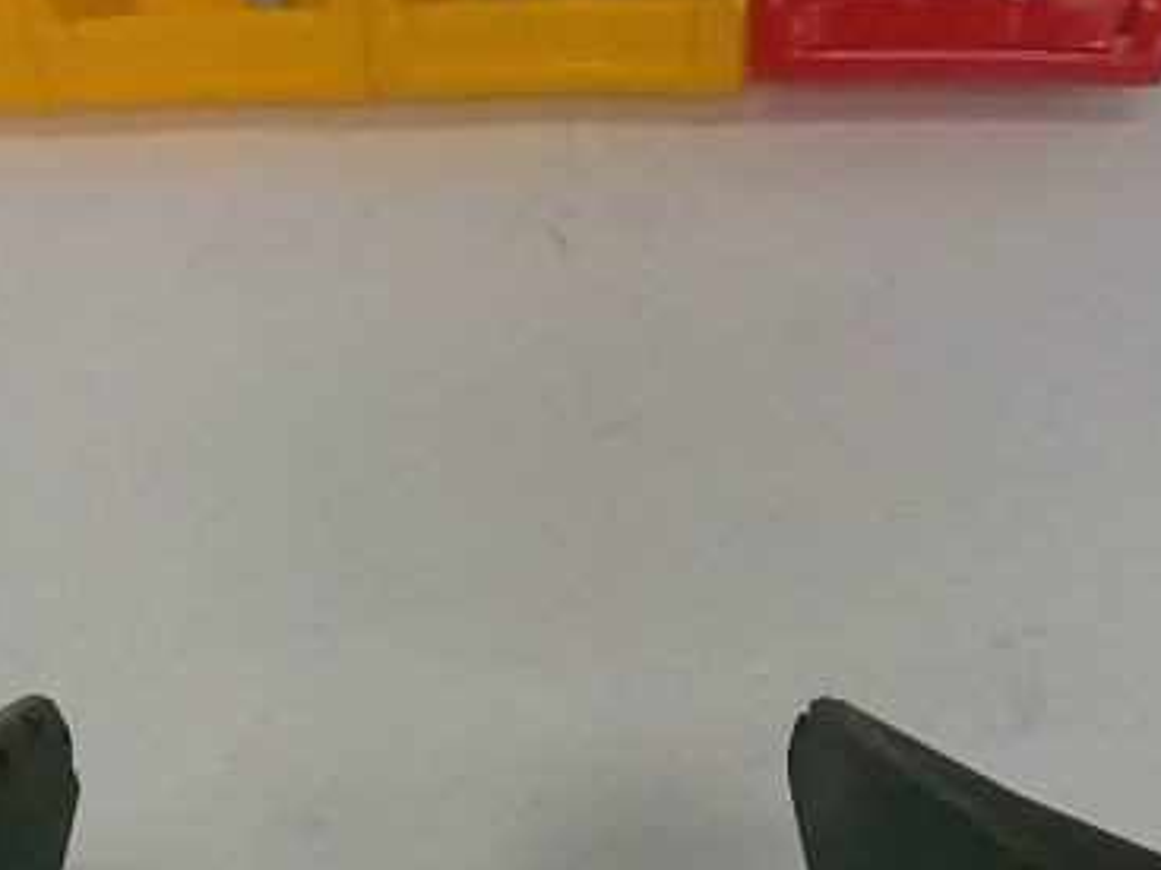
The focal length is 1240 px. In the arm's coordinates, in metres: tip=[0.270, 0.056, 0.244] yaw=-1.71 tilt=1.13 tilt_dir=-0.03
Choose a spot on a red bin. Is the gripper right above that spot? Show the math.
Red bin: at (836, 17)
Spot straight below the gripper: (604, 819)
Gap right in the picture ≈ 0.079 m
Gap up in the picture ≈ 0.230 m
Picture right, in the arm's axes = (cos(yaw), sin(yaw)) = (cos(-1.71), sin(-1.71)) = (-0.139, -0.990)
Picture up, in the arm's axes = (-sin(yaw), cos(yaw)) = (0.990, -0.139)
Move = gap right * picture right + gap up * picture up = 0.079 * (-0.139, -0.990) + 0.230 * (0.990, -0.139) = (0.217, -0.110) m
Target = tip + move = (0.270, 0.056) + (0.217, -0.110) = (0.487, -0.054) m
Length of the move = sqrt(0.217^2 + (-0.110)^2) = 0.243 m
Lined up (within 0.02 m)? 0.243 >= 0.02, so no
